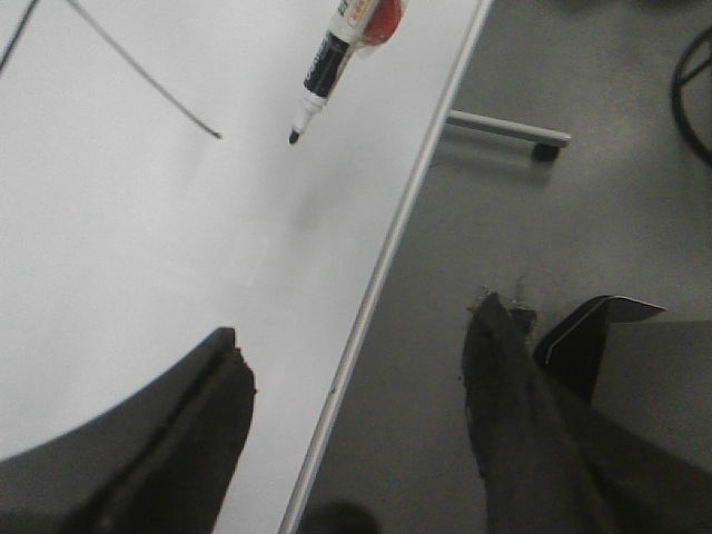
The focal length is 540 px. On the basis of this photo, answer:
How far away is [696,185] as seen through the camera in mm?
1193

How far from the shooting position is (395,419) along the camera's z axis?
1.118m

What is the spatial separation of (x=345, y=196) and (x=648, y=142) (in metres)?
1.047

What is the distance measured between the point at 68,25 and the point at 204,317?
0.629 feet

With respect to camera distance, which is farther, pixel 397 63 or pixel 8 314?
pixel 397 63

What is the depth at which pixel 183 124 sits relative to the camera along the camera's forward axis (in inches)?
13.84

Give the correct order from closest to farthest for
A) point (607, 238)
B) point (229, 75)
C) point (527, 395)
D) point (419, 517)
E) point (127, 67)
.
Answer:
point (527, 395)
point (127, 67)
point (229, 75)
point (419, 517)
point (607, 238)

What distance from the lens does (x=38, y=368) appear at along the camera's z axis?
303 mm

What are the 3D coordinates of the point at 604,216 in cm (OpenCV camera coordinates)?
(54.0, -5.7, 119.9)

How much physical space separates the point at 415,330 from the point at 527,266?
0.923ft

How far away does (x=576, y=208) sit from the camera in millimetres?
1213

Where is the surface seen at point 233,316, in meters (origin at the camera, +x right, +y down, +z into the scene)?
(-0.088, 0.052, 0.386)

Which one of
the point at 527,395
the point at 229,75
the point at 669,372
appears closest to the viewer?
the point at 527,395

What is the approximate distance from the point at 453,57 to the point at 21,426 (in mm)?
461

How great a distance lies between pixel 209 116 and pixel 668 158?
1169 mm

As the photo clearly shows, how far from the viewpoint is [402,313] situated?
46.87 inches

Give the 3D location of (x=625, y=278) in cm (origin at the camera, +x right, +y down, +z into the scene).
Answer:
(56.1, 7.6, 114.7)

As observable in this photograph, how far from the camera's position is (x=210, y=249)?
37.1cm

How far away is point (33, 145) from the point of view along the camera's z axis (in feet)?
0.971

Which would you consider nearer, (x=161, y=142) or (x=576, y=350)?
(x=161, y=142)

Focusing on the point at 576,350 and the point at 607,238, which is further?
the point at 607,238

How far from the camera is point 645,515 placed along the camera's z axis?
61mm

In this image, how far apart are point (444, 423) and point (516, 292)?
314 millimetres
